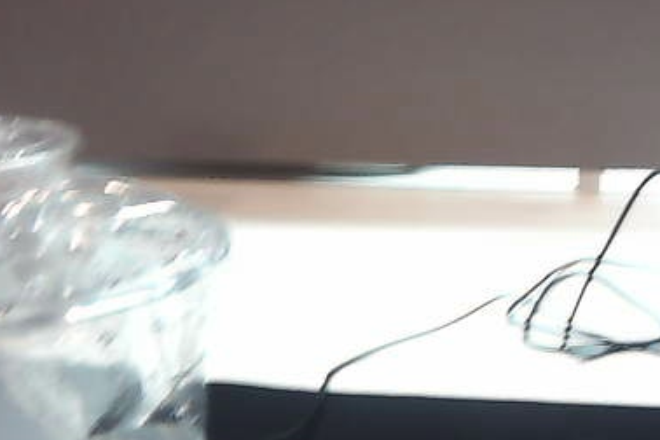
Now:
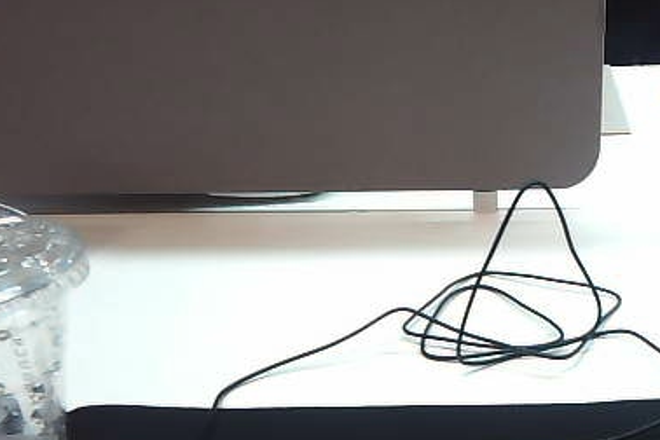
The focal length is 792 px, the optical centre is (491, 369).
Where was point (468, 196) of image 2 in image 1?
[570, 176]
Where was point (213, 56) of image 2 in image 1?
[326, 29]
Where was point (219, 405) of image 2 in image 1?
[326, 389]
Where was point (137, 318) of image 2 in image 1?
[246, 290]
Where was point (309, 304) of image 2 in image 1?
[412, 284]
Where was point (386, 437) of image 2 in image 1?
[492, 429]
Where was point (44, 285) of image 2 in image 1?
[196, 279]
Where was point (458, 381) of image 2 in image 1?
[562, 374]
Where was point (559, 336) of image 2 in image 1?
out of view
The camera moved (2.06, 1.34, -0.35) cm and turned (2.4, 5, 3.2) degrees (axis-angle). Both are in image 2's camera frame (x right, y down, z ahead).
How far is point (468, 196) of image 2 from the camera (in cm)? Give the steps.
In image 1: (570, 176)
Lens distortion: small
Corrected for the turn = (570, 176) rotated by (-2.4, -5, -3.2) degrees = (490, 209)
Parallax in x = 490 - 468 = 22 px
Pixels from centre = 490 - 491 = -1 px
Depth = (focal length · move right - pixels from centre · move ahead) / parallax = (792 · 2.06 - (-1) · (-0.35)) / 22 = (1631.52 - 0.35) / 22 = 1631.17 / 22 = 74.1 cm
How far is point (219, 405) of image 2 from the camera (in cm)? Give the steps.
In image 1: (326, 389)
Lens distortion: small
Corrected for the turn = (326, 389) rotated by (-2.4, -5, -3.2) degrees = (254, 434)
Parallax in x = 254 - 219 = 35 px
Pixels from centre = 254 - 491 = -237 px
Depth = (focal length · move right - pixels from centre · move ahead) / parallax = (792 · 2.06 - (-237) · (-0.35)) / 35 = (1631.52 - 82.95) / 35 = 1548.57 / 35 = 44.2 cm
